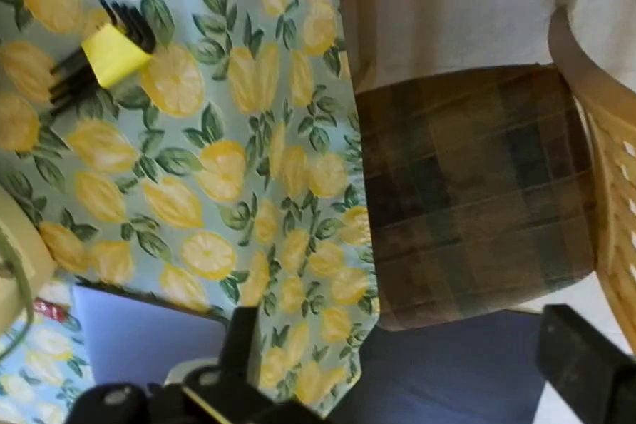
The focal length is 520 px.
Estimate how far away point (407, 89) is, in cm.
80.6
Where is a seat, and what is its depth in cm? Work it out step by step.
Pixel: (480, 193)
Edge pixels: (368, 207), (594, 182)
Size in the image = √((594 − 368)² + (207 − 182)²) = 227 px
Real size ≈ 34.9 cm
Distance from the camera = focal length × real size / size in the image = 520 × 34.9 / 227 = 79.9 cm
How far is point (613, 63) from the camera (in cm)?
109.4
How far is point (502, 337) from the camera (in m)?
1.550
